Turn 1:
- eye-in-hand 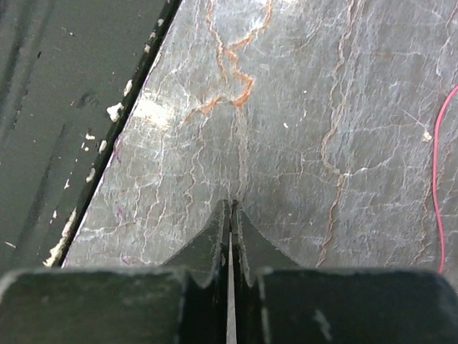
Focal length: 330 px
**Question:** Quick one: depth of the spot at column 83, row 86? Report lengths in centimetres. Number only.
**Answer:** 13.8

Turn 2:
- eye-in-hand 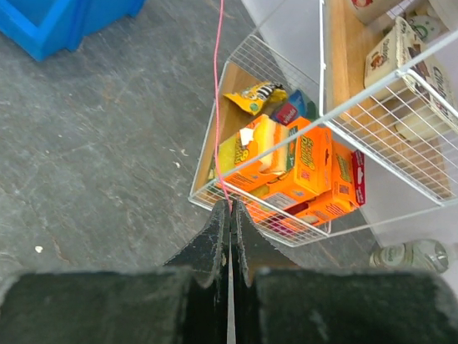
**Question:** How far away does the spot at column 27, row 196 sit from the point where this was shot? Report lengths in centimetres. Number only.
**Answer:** 35.4

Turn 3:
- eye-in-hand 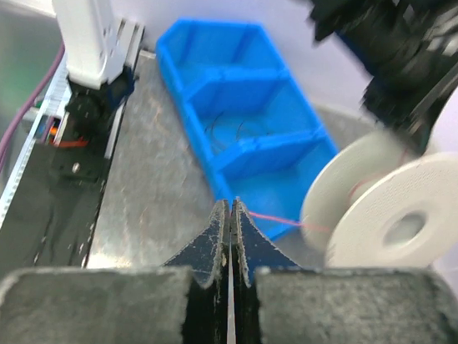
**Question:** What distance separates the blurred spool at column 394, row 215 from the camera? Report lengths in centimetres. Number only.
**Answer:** 34.0

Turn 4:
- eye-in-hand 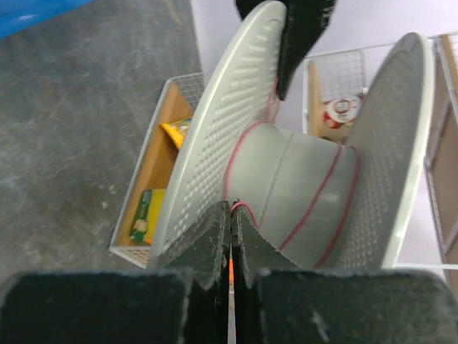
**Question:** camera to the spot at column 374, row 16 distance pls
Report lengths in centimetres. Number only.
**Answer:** 59.1

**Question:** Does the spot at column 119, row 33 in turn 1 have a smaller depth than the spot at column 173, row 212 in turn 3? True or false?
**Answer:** True.

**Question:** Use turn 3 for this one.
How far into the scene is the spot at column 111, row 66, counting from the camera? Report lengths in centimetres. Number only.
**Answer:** 43.7

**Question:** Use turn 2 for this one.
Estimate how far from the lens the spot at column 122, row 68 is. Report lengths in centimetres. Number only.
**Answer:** 48.4

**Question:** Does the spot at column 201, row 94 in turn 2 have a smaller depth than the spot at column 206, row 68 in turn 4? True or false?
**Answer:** True.

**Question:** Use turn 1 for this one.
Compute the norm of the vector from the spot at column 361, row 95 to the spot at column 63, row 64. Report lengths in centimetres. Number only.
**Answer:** 12.8

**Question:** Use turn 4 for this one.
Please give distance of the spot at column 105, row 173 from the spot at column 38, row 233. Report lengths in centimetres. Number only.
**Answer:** 11.3

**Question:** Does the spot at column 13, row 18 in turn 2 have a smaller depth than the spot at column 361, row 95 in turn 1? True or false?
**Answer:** False.

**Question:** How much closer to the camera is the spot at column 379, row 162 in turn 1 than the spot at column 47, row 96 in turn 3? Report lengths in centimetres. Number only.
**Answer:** 41.4

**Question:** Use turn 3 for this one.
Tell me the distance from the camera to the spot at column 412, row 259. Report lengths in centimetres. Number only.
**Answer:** 40.0

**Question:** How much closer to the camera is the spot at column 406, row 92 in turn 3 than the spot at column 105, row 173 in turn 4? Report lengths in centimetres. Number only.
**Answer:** 10.5

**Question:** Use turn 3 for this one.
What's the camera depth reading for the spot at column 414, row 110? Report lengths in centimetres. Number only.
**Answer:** 30.5

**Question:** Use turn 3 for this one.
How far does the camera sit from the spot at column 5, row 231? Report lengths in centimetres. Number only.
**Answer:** 44.2

